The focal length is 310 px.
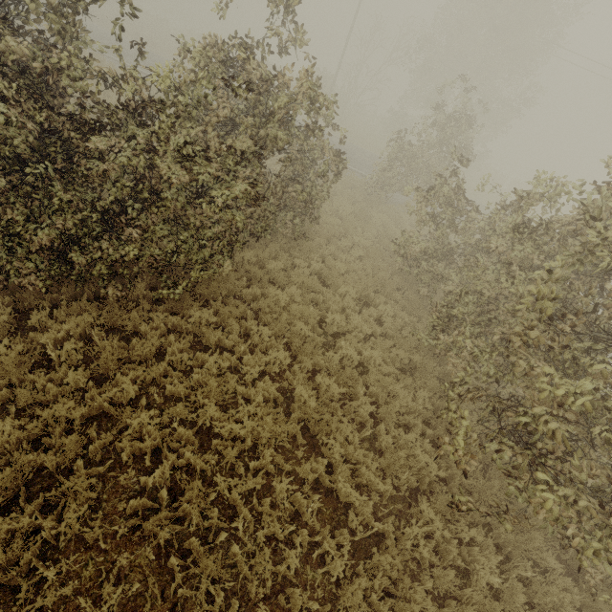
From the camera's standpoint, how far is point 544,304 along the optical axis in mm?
3934

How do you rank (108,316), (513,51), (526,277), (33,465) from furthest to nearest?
(513,51) → (108,316) → (526,277) → (33,465)

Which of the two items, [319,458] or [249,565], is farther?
[319,458]

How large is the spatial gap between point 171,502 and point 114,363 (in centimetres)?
251

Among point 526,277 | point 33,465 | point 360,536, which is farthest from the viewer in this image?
point 526,277

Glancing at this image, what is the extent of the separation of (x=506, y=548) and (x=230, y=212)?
7610 millimetres

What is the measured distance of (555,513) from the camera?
405 cm

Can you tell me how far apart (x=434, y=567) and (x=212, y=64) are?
32.3ft

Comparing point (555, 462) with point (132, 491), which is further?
point (132, 491)

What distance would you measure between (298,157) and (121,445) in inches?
256

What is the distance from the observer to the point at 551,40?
22625 mm

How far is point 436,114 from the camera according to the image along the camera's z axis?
1441 centimetres

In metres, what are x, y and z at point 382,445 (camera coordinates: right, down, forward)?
(1.46, 2.63, 5.79)

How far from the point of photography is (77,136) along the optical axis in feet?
16.3

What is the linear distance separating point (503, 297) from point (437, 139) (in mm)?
12076

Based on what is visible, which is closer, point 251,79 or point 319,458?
point 319,458

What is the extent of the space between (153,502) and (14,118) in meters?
5.60

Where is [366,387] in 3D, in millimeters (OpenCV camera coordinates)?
(1460, 1965, 7355)

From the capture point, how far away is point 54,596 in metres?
3.56

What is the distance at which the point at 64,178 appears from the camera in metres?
5.06

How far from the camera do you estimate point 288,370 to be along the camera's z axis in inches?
275

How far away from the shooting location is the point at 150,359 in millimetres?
6059

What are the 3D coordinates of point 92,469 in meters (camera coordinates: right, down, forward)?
(-3.01, 2.31, 4.31)
